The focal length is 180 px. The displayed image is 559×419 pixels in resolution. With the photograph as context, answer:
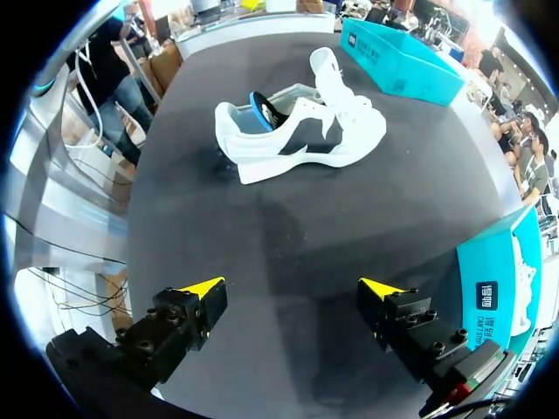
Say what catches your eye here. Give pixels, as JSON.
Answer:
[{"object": "white shoe", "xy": [301, 131]}]

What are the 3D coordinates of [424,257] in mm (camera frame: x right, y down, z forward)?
(226, 72, 247)

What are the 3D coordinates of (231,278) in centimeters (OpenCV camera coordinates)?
(-8.9, 9.3, 24.6)

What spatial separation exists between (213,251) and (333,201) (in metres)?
0.200

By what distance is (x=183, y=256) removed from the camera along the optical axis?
0.256 m

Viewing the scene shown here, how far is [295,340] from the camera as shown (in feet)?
0.716

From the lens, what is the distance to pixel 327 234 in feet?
0.864

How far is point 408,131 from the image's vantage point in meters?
0.326

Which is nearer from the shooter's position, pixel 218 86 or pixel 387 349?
pixel 387 349

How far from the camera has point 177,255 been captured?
25.6 centimetres

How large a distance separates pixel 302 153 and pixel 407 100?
39.1 cm

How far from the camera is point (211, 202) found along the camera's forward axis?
11.08 inches

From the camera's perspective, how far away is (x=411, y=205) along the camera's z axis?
0.274 metres

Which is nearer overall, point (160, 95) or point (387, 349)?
point (387, 349)

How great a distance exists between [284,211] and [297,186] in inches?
1.82

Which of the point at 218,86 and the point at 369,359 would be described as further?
the point at 218,86

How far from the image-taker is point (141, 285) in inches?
9.31

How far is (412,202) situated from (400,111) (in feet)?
0.830
